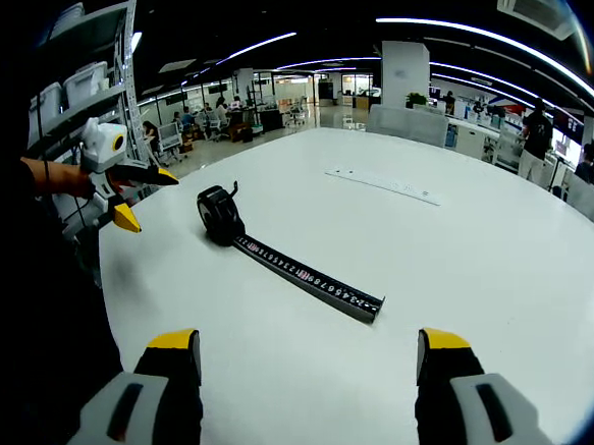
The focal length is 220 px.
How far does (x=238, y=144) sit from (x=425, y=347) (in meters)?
4.613

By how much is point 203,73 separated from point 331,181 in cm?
688.5

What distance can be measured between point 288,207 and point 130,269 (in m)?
0.336

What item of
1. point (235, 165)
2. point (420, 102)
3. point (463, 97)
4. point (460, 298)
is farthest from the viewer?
point (463, 97)

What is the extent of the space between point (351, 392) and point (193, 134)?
20.319ft

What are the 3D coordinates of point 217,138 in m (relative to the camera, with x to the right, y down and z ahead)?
(-1.939, -2.025, 4.704)

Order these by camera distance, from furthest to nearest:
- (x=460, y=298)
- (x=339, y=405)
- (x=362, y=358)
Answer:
(x=460, y=298)
(x=362, y=358)
(x=339, y=405)

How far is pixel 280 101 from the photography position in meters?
5.312

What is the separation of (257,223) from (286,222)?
54 mm

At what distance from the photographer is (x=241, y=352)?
18.9 centimetres

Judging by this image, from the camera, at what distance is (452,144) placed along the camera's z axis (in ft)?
8.593

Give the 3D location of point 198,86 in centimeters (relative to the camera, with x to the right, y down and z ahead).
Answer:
(-301.5, -409.6, 502.1)

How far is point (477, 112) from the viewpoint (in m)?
3.315

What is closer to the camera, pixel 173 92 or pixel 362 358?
pixel 362 358

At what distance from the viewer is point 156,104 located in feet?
14.821

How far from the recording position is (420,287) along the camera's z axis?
231mm

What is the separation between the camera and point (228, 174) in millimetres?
621

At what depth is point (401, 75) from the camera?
3778 millimetres

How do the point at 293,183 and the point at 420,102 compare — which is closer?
the point at 293,183

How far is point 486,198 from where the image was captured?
402mm

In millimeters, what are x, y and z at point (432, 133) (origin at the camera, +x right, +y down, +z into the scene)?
(629, -428, 808)

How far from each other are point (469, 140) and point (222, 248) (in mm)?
3476
